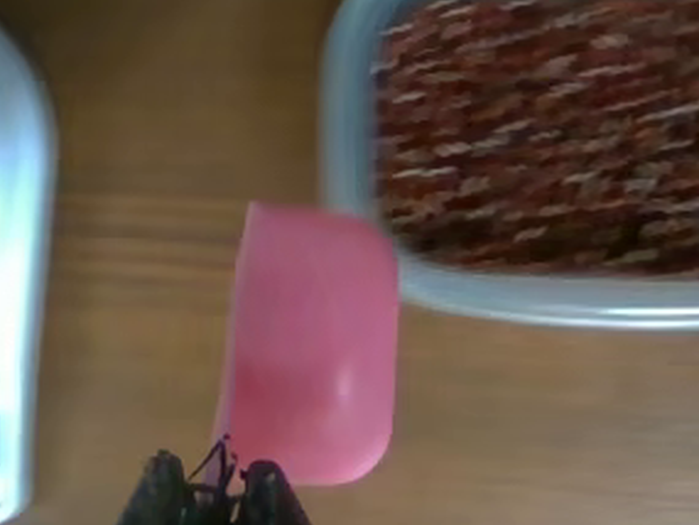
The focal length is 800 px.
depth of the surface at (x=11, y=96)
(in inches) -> 12.0
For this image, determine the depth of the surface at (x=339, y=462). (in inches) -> 4.4
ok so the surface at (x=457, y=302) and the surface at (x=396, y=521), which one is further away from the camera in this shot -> surface at (x=396, y=521)
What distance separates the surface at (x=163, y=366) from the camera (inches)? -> 12.8
